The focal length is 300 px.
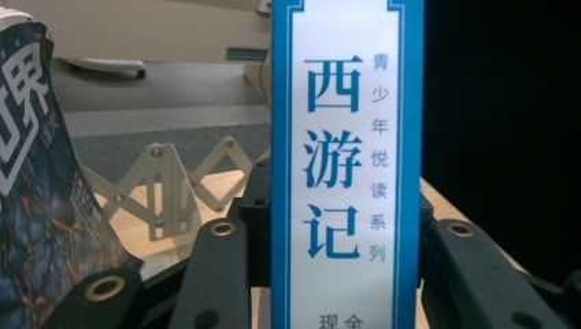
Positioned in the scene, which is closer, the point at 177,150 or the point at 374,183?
the point at 374,183

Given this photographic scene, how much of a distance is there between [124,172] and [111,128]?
0.316m

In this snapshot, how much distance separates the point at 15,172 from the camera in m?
0.138

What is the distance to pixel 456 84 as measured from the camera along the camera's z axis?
110.2 centimetres

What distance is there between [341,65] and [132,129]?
1.570m

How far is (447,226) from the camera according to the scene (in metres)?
0.075

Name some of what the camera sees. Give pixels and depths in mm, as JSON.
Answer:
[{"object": "lattice", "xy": [170, 185], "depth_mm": 288}, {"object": "dark cover", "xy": [41, 206], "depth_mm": 160}]

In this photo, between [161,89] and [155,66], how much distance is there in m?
0.294

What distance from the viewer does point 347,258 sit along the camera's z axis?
0.227 ft

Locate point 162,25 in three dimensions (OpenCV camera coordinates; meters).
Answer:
(-0.538, -0.581, 1.233)

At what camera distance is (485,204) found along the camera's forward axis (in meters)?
1.023

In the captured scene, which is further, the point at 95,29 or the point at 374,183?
the point at 95,29

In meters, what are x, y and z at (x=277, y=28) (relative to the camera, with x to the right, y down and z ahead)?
(-0.003, -0.031, 0.066)

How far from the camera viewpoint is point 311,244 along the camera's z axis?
69mm

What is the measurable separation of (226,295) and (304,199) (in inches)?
1.03

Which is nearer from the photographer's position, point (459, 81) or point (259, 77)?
point (459, 81)

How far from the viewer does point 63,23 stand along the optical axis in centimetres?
108.3

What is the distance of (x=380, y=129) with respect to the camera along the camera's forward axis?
0.220ft
